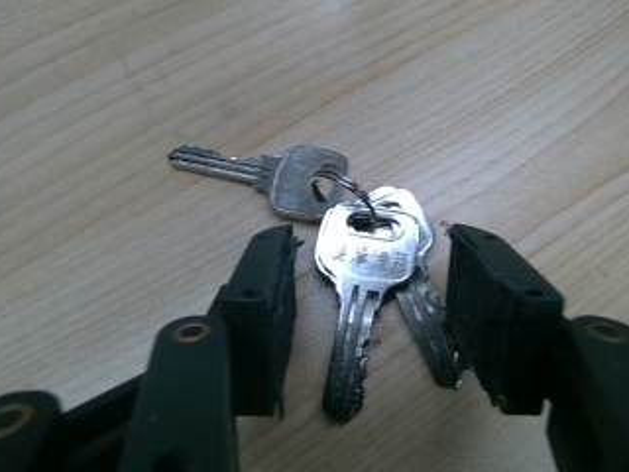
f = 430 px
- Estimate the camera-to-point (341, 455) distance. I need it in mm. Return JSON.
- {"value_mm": 99}
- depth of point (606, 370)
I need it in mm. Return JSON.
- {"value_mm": 57}
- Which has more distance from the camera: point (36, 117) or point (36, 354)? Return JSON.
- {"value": "point (36, 117)"}
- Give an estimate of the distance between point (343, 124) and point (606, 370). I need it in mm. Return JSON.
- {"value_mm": 95}
